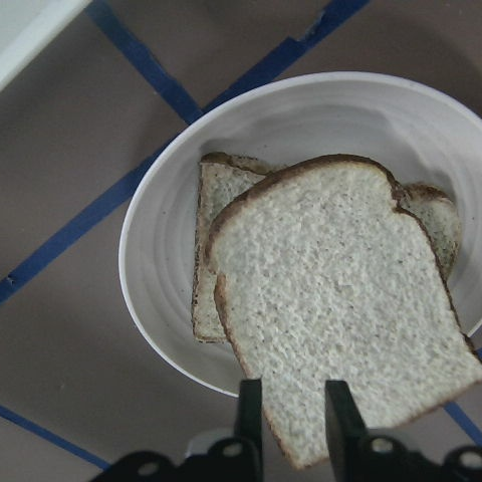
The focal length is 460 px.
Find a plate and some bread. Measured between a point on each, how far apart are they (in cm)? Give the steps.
Plate: at (394, 121), depth ≈ 20.0 cm
Bread: at (331, 288), depth ≈ 20.5 cm
Difference in the image plane ≈ 7.7 cm
Depth difference = 20.5 − 20.0 = 0.5 cm
Total distance = √(difference in the image plane² + depth difference²) = √(7.7² + 0.5²) = 7.7 cm
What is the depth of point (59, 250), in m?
0.244
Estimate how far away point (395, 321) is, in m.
0.209
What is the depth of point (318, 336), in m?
0.209
